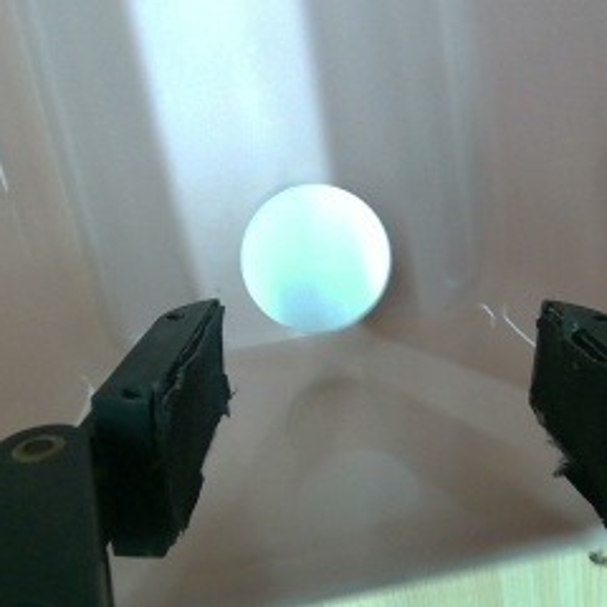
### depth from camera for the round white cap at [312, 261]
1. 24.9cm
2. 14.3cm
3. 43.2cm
2. 14.3cm

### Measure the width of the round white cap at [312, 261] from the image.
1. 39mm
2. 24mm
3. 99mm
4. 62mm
1. 39mm

